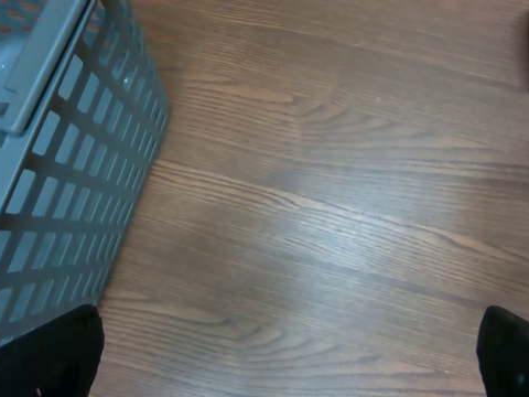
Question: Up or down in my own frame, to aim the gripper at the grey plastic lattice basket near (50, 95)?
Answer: In the end effector's frame, the vertical direction toward the grey plastic lattice basket near (50, 95) is up.

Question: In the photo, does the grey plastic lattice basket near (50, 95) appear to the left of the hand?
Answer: yes

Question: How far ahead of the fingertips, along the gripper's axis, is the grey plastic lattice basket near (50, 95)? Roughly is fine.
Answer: Measured along the approach axis, the fingertips are short of the grey plastic lattice basket near (50, 95) by 0.12 m.

